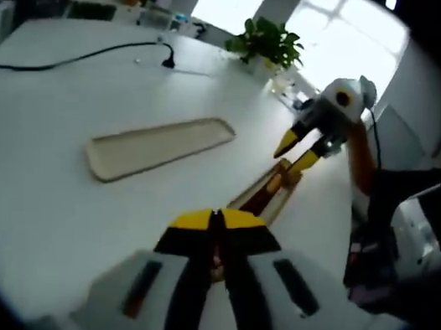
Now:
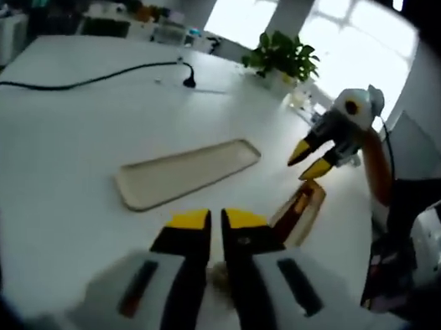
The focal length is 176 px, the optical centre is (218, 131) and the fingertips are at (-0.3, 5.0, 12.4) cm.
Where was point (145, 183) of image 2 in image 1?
[115, 156]
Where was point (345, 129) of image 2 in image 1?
[331, 119]
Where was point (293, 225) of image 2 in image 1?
[264, 205]
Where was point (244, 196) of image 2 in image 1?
[216, 173]
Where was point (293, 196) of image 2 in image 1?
[266, 174]
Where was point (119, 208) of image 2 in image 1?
[88, 180]
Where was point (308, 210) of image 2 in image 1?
[282, 191]
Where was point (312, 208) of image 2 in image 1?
[286, 188]
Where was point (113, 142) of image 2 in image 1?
[87, 117]
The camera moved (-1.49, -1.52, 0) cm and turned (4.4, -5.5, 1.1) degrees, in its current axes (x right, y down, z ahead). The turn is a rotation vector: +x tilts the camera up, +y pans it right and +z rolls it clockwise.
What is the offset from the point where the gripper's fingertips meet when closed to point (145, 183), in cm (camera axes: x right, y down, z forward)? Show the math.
Same point in image 1: (115, 156)
Lens distortion: too large to triangulate
Estimated depth ≈ 17.1 cm
Right of the camera ≈ -7.8 cm
Down from the camera ≈ 5.6 cm
From the fingertips = (right, down, depth) − fingertips = (-7.8, 5.6, 17.1) − (-0.3, 5.0, 12.4) = (-7.5, 0.6, 4.7) cm
Between the fingers? no
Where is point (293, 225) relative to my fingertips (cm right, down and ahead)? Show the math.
Same point in image 1: (264, 205)
Lens distortion: too large to triangulate
Estimated depth ≈ 18.6 cm
Right of the camera ≈ 9.6 cm
Down from the camera ≈ 12.0 cm
From the fingertips = (right, down, depth) − fingertips = (9.6, 12.0, 18.6) − (-0.3, 5.0, 12.4) = (9.9, 7.0, 6.2) cm
Between the fingers? no
